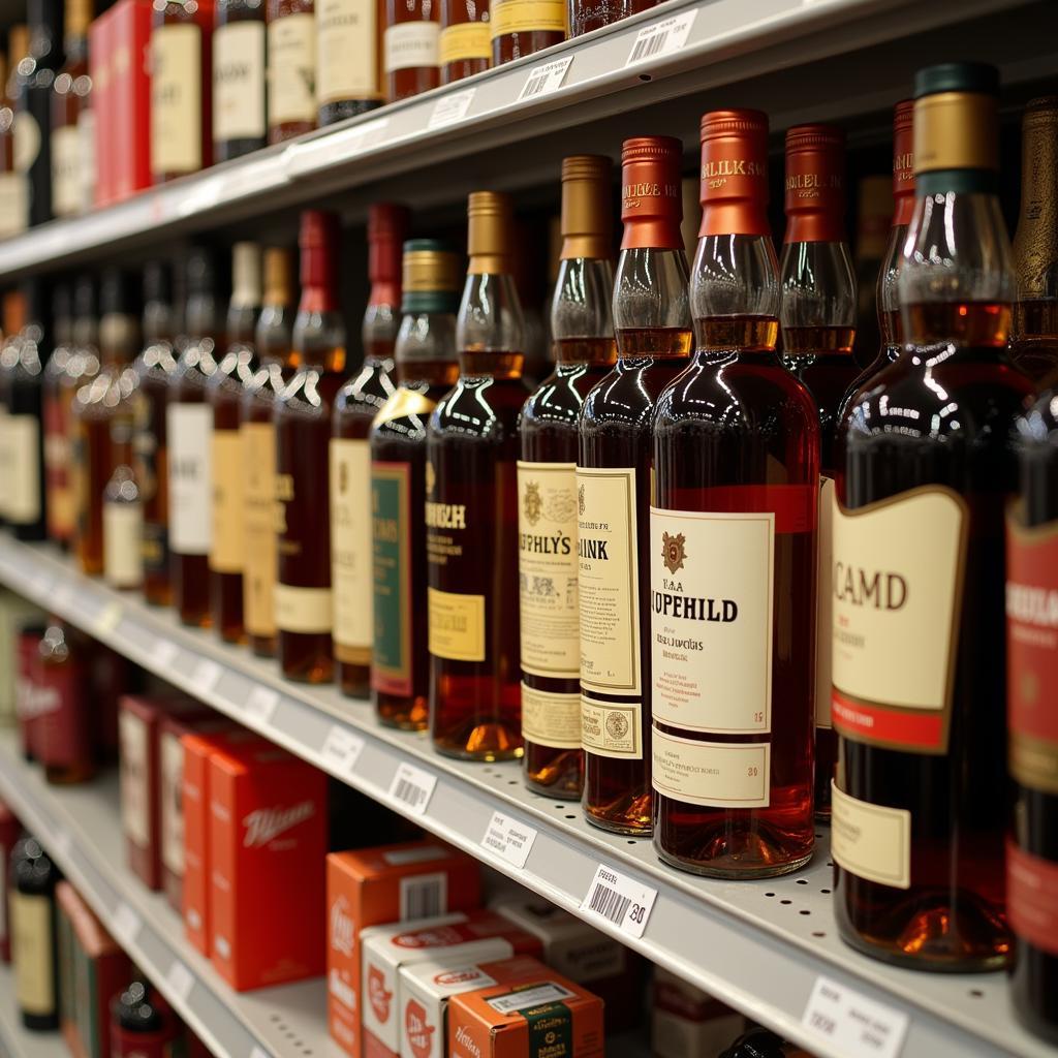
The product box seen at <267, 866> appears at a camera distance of 47.0 in.
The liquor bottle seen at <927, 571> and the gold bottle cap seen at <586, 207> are 10.7 in apart.
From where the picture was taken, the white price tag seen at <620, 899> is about 30.7 in away.
